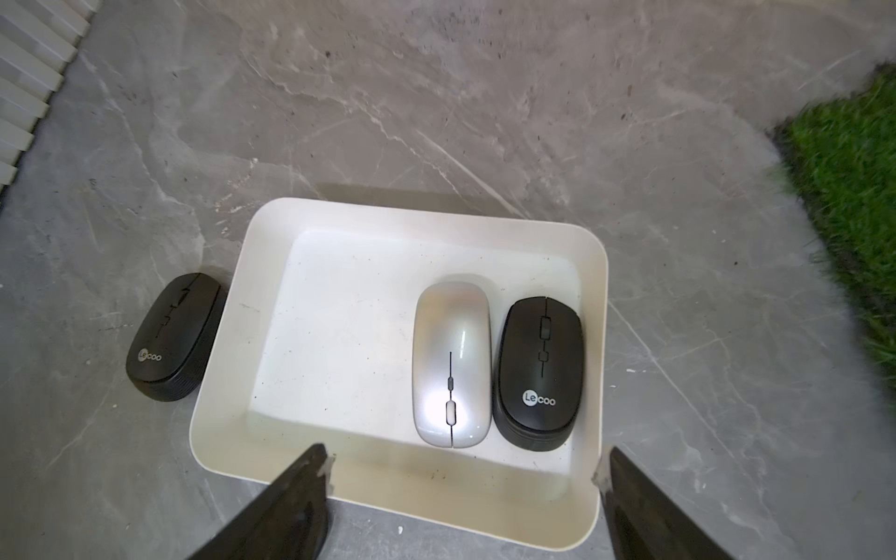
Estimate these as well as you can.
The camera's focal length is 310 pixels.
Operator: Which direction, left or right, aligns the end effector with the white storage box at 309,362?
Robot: For the white storage box at 309,362, it's left.
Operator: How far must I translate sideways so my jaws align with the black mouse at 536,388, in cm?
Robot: About 5.3 cm to the right.
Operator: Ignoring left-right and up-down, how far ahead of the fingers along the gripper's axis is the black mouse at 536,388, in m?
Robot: It's 0.091 m.
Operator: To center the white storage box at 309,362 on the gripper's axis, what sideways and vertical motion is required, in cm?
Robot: Move 12.1 cm to the left and 8.7 cm down.
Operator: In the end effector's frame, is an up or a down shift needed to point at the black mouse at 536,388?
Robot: In the tool frame, the vertical direction toward the black mouse at 536,388 is down.
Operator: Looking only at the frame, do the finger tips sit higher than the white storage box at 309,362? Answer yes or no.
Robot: No.
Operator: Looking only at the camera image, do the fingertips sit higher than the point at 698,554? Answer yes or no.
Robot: Yes.
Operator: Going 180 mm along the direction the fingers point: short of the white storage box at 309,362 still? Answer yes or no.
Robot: No
